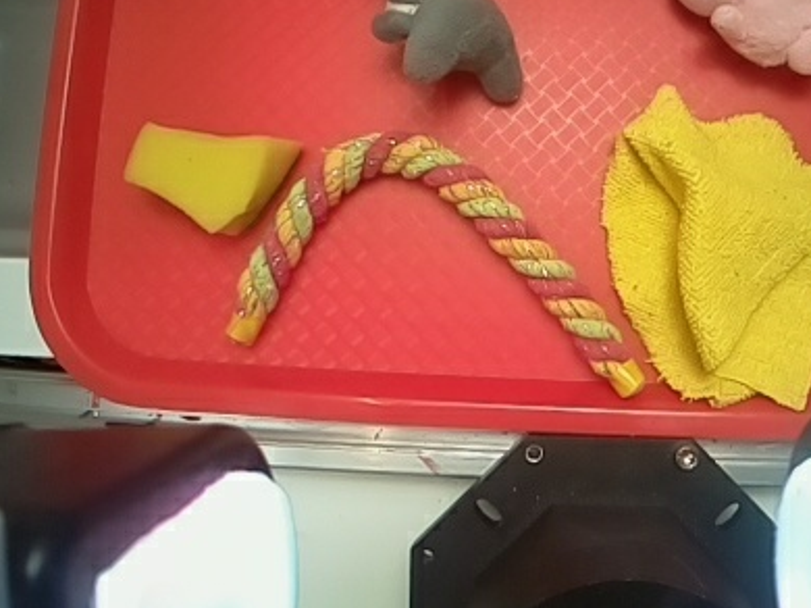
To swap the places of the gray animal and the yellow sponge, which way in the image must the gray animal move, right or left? left
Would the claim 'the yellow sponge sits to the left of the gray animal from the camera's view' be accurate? yes
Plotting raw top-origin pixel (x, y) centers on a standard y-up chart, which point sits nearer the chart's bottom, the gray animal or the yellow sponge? the gray animal
